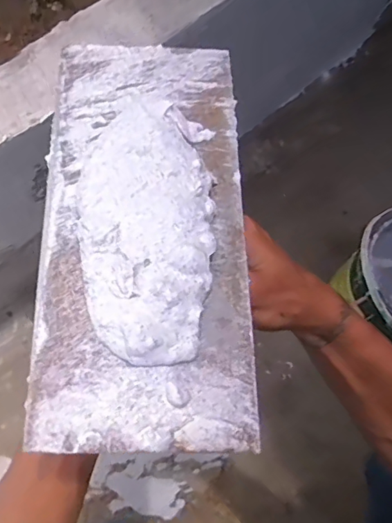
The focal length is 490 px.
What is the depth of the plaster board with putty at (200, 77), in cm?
26.5
